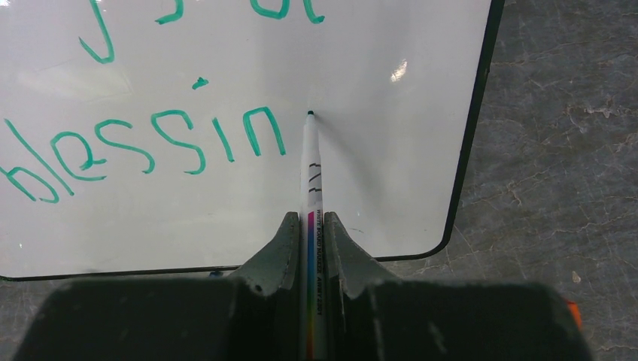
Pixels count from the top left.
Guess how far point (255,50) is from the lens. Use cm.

16.2 centimetres or so.

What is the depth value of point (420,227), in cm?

Depth: 23.8 centimetres.

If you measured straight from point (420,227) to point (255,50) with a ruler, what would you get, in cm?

~16.4 centimetres

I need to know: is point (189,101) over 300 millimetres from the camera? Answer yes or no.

no

